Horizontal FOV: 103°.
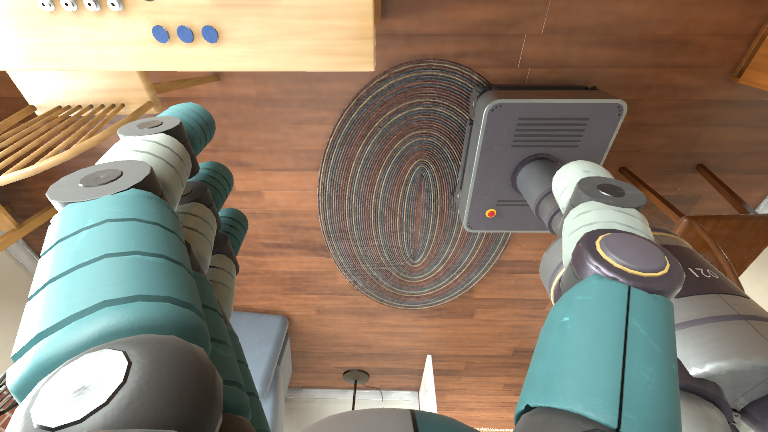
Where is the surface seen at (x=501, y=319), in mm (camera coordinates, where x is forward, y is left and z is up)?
(2381, -904, -796)

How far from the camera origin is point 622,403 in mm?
75

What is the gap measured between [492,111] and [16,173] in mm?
1381

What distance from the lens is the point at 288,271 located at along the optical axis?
6.940ft

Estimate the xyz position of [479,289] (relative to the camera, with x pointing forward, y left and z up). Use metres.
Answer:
(2.181, -0.673, -0.518)

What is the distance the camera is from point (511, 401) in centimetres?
319.7

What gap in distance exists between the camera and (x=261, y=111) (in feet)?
4.813

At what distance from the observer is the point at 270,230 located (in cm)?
190.2

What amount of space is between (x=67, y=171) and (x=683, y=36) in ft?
9.851

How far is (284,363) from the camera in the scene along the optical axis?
2373 mm

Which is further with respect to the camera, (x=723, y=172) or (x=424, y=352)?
(x=424, y=352)

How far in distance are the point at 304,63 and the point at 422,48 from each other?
816 mm

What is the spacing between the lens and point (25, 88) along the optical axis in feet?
3.226

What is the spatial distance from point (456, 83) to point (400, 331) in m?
1.907

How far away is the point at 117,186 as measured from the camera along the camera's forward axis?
9.7cm

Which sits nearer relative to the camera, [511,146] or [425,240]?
[511,146]

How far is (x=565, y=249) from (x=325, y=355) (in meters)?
2.936

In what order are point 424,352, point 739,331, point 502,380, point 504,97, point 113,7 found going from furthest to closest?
point 502,380 → point 424,352 → point 504,97 → point 113,7 → point 739,331

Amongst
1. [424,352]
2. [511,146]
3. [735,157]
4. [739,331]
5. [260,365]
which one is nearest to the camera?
[739,331]

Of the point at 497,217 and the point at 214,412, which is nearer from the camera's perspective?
the point at 214,412

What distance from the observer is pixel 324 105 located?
4.737 ft

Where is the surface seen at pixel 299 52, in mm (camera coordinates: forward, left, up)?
(639, 175, 338)

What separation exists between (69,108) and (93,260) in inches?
54.79
